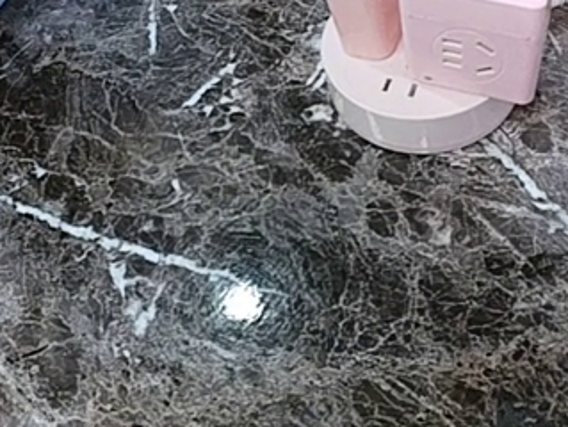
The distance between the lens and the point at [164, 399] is 25.9 cm.
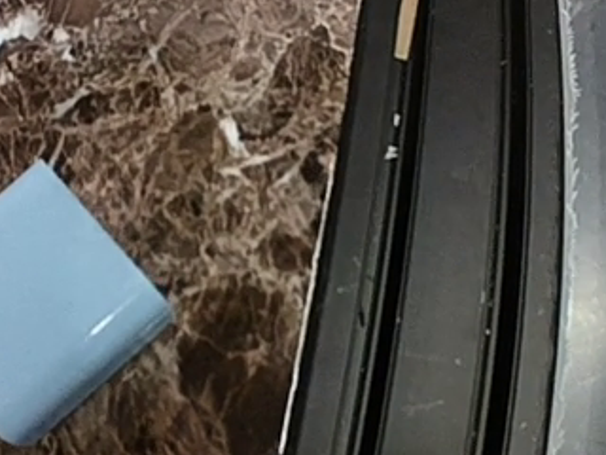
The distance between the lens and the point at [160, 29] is 16.5 cm.
